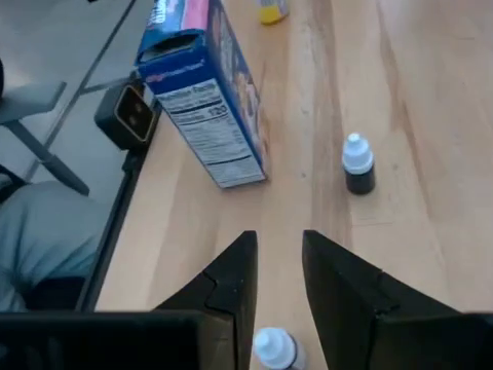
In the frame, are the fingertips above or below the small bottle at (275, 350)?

The fingertips appear above the small bottle at (275, 350) in the frame.

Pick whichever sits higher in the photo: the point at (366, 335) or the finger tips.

In the photo, the finger tips appear higher than the point at (366, 335).

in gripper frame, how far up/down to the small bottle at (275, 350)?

You'd move 7 centimetres down.

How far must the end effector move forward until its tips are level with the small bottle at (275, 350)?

2 centimetres from the fingertips.

